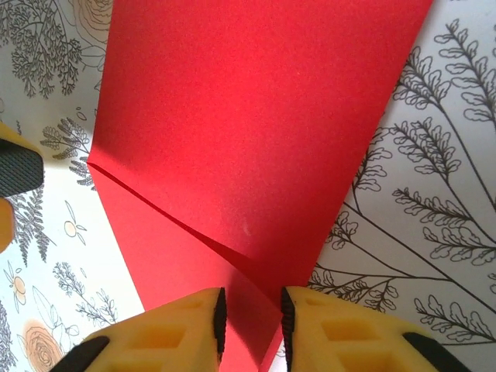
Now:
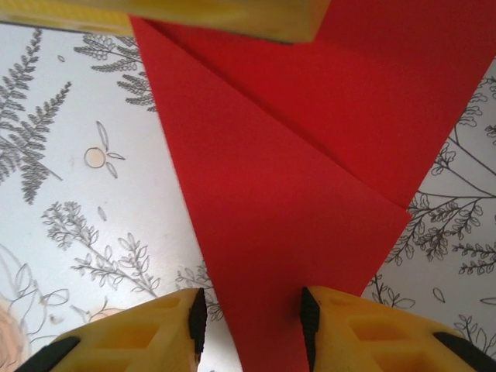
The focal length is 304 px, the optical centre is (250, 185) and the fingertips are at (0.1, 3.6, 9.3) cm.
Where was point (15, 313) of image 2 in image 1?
[55, 337]
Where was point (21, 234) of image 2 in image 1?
[45, 283]
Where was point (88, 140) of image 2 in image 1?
[63, 215]
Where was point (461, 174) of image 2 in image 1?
[368, 250]
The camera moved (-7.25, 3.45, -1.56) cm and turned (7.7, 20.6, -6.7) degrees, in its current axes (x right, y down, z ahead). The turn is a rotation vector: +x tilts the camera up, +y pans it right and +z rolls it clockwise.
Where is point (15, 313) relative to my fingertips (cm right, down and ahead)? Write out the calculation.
In image 1: (55, 337)
Lens distortion: small
Without the rotation = (55, 337) rotated by (-7.7, -20.6, 6.7) degrees = (-230, 432)
Shift in x = -230 - 15 = -245 px
Pixels from centre = -230 - 250 = -480 px
Depth = (focal length * move right - pixels from centre * move ahead) / shift = (304 * (-7.25) - (-480) * (-1.56)) / (-245) = (-2204 - 748.8) / (-245) = -2952.8 / (-245) = 12.1 cm
Right of the camera = (x - centre x) * depth / focal length = (15 - 250) * 12.1 / 304 = -9.4 cm
Down from the camera = (y - centre y) * depth / focal length = (313 - 185) * 12.1 / 304 = 5.1 cm
Offset = (right, down, depth) - fingertips = (-9.4, 5.1, 12.1) - (0.1, 3.6, 9.3) = (-9.5, 1.5, 2.8) cm
Is that point where the fingertips would close? no
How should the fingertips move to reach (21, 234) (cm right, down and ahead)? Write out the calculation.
In image 1: (45, 283)
Lens distortion: small
Without the rotation = (45, 283) rotated by (-7.7, -20.6, 6.7) degrees = (-226, 342)
Shift in x = -226 - 21 = -247 px
Pixels from centre = -226 - 250 = -476 px
Depth = (focal length * move right - pixels from centre * move ahead) / shift = (304 * (-7.25) - (-476) * (-1.56)) / (-247) = (-2204 - 742.56) / (-247) = -2946.56 / (-247) = 11.9 cm
Right of the camera = (x - centre x) * depth / focal length = (21 - 250) * 11.9 / 304 = -9.0 cm
Down from the camera = (y - centre y) * depth / focal length = (234 - 185) * 11.9 / 304 = 1.9 cm
Offset = (right, down, depth) - fingertips = (-9.0, 1.9, 11.9) - (0.1, 3.6, 9.3) = (-9.1, -1.7, 2.6) cm
Is that point where the fingertips would close? no
